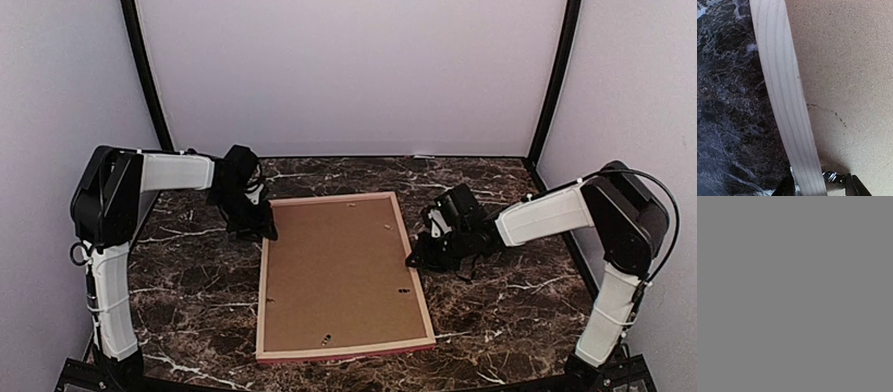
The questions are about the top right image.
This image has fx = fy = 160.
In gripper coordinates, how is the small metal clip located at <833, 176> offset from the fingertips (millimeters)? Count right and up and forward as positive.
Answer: (+9, +1, +5)
